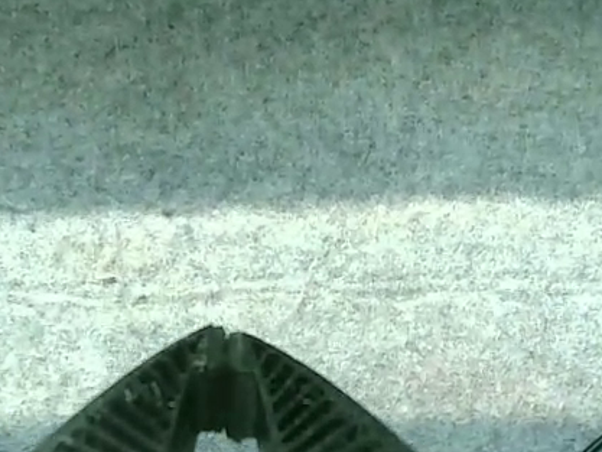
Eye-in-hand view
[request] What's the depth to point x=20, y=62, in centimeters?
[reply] 26.7
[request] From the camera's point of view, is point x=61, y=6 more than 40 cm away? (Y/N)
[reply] N
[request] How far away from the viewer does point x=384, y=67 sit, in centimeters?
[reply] 27.4
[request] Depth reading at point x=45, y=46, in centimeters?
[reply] 26.8
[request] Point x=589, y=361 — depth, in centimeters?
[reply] 26.1
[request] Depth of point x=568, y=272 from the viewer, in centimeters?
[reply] 26.6
